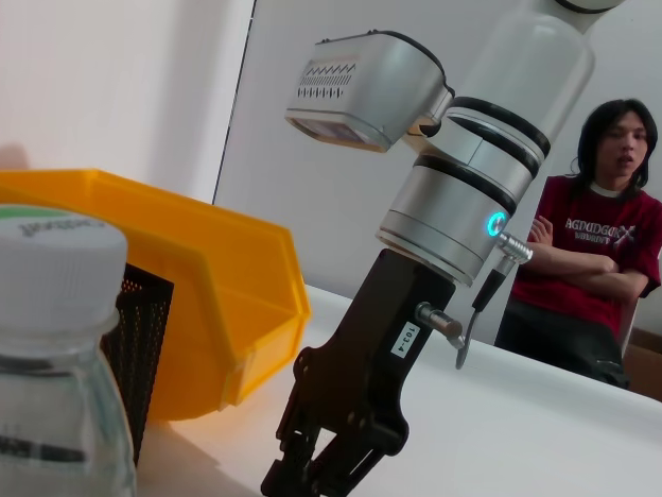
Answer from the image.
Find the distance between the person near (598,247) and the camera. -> About 1.91 m.
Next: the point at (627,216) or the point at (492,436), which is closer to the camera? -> The point at (492,436).
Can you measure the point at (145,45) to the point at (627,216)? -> Estimated: 1.63 m.
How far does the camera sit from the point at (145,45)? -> Around 0.61 m.
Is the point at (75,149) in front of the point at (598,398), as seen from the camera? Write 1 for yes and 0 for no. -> 1
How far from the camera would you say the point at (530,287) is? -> About 1.95 m from the camera.
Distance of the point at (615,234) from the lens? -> It's about 1.90 m away.
